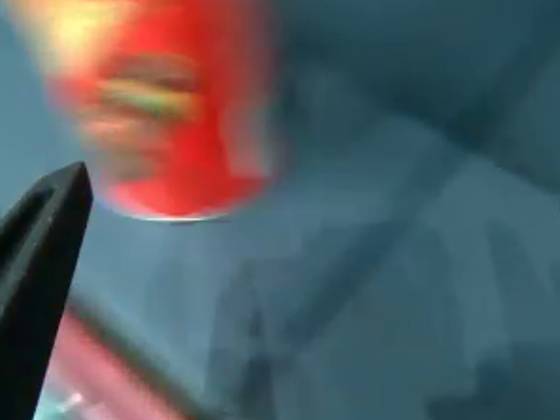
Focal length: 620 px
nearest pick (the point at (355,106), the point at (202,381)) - The point at (202,381)
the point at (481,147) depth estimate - 212 millimetres
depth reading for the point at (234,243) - 197 millimetres
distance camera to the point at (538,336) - 176 millimetres
